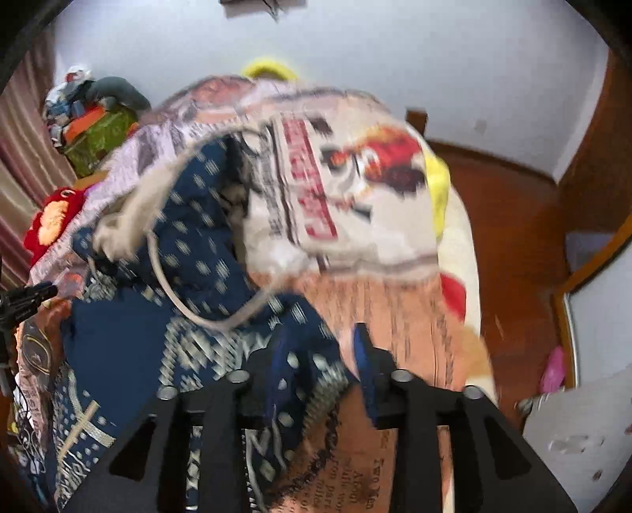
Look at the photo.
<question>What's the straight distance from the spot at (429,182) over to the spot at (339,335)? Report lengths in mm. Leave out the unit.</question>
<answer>259</answer>
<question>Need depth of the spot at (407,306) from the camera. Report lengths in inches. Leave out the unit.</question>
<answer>7.9</answer>
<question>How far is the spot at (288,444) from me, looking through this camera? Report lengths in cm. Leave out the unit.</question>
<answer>13.1</answer>
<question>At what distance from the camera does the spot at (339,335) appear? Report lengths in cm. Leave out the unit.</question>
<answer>17.7</answer>
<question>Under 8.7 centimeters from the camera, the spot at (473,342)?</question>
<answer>no</answer>
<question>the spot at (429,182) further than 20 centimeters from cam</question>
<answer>yes</answer>
